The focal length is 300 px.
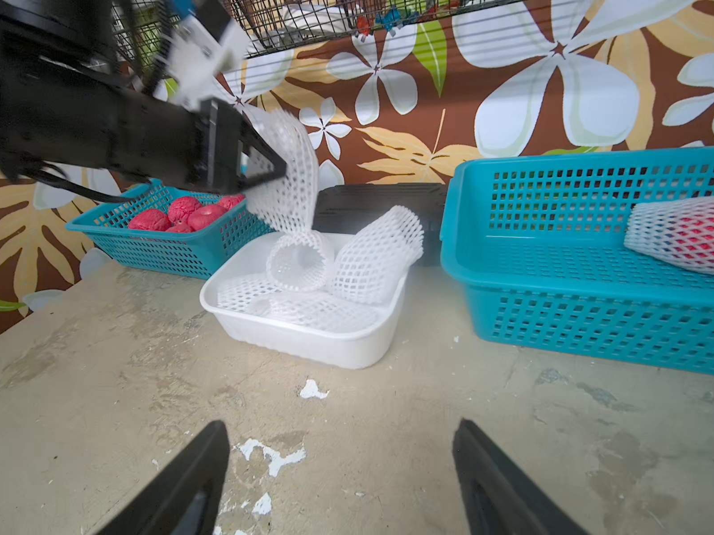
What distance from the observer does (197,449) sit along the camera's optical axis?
7.6 cm

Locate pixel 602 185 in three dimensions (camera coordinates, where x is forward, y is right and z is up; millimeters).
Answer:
(395, 305, 96)

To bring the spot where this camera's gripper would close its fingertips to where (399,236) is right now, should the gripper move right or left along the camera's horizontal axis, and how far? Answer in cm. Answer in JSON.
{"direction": "right", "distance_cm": 4.6}

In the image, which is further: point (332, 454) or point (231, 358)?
point (231, 358)

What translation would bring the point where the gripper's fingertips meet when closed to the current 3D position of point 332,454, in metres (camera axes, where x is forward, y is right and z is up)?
(0.164, -0.016, -0.100)

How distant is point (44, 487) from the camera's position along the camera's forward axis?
265 mm

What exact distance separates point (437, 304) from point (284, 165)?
9.27 inches

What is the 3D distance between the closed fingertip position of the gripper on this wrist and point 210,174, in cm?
21.1

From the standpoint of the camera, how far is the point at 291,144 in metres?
0.31

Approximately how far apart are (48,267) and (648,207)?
97.3 cm

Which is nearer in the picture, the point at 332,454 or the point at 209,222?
the point at 332,454

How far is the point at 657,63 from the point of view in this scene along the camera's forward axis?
0.36 meters

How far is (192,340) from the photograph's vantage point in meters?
0.39

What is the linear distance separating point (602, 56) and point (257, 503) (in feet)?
1.87

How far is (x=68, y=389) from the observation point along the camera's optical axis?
0.35 meters

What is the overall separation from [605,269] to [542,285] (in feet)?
0.73

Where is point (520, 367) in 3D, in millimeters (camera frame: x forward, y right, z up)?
(300, 157, -90)

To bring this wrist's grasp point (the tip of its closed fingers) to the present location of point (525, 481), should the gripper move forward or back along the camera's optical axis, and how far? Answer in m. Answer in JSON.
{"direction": "back", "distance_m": 0.024}

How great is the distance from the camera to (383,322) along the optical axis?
27.9cm

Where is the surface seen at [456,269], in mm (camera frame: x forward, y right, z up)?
(258, 83, -1)

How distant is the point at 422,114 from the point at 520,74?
131 millimetres

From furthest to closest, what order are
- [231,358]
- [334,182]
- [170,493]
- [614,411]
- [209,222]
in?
[334,182]
[209,222]
[231,358]
[614,411]
[170,493]

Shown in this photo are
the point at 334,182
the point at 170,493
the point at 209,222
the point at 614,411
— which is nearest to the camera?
the point at 170,493

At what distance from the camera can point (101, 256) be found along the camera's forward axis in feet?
2.12

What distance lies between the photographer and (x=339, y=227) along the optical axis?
0.44 m

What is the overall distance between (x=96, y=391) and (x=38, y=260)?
38.9 cm

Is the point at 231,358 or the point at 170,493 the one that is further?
the point at 231,358
